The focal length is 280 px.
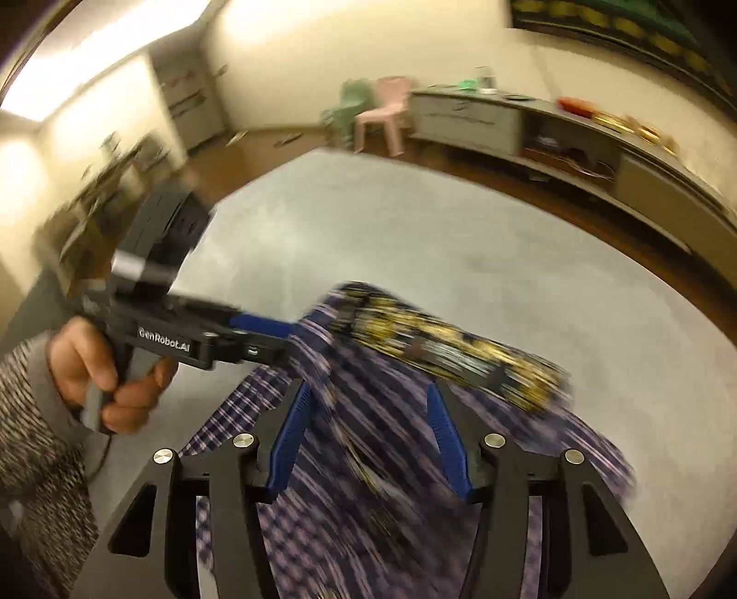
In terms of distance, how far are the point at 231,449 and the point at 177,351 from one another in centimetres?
9.9

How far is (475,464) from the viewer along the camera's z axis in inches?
2.77

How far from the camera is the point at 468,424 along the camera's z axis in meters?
0.088

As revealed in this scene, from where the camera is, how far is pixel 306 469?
169mm

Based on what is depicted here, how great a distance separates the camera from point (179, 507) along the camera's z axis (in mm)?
52

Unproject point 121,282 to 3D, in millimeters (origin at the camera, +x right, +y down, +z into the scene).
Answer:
(-150, -17, 126)

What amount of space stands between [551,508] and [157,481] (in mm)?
113

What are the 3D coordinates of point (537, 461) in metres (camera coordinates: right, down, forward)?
(0.052, 0.046, 0.066)

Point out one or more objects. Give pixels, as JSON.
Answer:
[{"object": "speckled sleeve", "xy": [37, 438]}]

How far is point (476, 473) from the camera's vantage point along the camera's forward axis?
6.7 cm

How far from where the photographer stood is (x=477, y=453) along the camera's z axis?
2.94 inches

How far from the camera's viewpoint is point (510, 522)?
47 mm

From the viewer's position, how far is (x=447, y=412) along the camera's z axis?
0.316 ft
